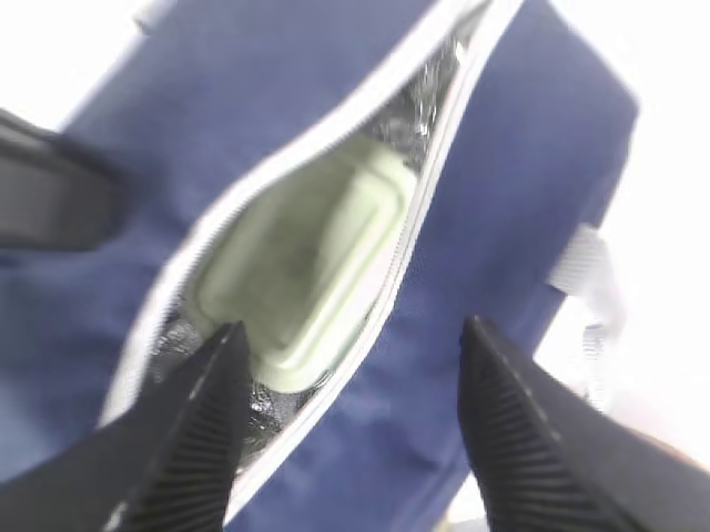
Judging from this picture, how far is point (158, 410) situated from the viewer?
0.273 feet

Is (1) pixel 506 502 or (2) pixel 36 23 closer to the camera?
(1) pixel 506 502

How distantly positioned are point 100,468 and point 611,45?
10.12 inches

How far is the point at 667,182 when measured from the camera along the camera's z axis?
0.785 feet

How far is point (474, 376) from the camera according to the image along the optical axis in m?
0.107

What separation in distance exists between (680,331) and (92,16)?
14.43 inches

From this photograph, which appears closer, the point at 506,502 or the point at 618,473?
the point at 618,473

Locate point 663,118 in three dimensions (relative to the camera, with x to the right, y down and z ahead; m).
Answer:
(0.133, -0.056, 0.239)

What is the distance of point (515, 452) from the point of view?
0.285 feet

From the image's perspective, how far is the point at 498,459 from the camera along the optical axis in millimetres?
95

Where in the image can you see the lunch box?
(312,261)

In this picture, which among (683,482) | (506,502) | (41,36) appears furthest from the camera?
(41,36)

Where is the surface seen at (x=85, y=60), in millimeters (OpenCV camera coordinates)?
(-169, -115, 341)

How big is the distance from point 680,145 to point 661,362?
0.095 meters

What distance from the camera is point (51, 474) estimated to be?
6.7 cm

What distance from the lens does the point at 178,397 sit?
0.087 metres

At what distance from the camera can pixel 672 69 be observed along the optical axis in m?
0.237
